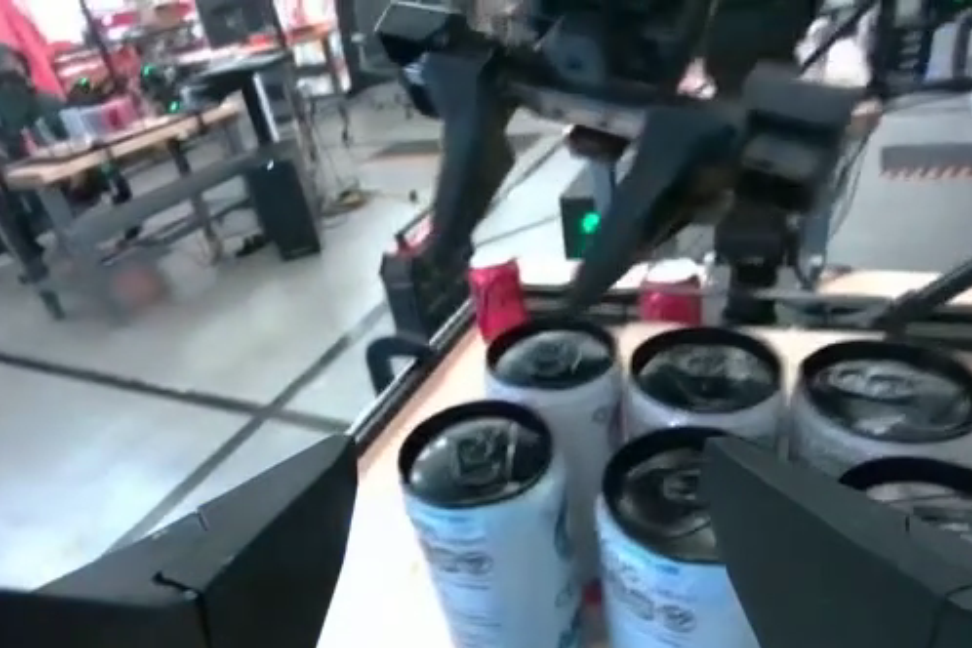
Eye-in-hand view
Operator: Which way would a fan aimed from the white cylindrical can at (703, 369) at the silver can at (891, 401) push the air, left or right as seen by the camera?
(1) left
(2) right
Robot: (2)
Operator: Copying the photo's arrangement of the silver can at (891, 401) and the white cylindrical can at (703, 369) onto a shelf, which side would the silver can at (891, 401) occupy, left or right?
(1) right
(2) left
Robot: (1)
